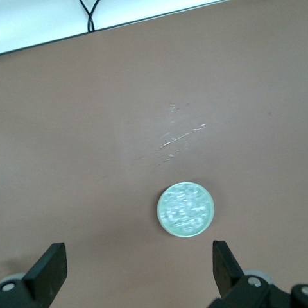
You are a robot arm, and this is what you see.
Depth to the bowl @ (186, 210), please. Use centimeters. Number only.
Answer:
62.1
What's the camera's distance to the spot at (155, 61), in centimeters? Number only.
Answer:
65.4
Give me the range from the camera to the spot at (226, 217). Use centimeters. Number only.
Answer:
65.8
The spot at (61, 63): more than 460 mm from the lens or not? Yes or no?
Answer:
Yes
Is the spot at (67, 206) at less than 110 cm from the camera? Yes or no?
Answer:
Yes
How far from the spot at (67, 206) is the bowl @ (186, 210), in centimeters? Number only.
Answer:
30.9
